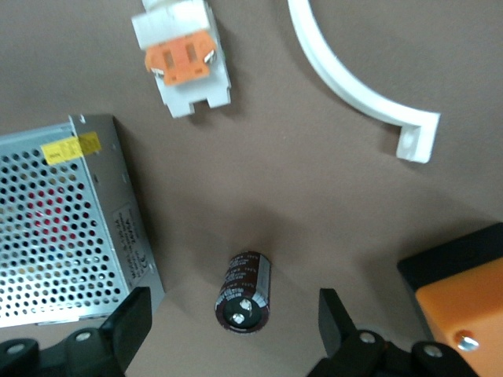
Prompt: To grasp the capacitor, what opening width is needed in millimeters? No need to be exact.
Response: 28 millimeters

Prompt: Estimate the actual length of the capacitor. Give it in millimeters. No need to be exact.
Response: 49 millimeters

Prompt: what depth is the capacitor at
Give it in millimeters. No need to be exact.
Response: 160 millimeters

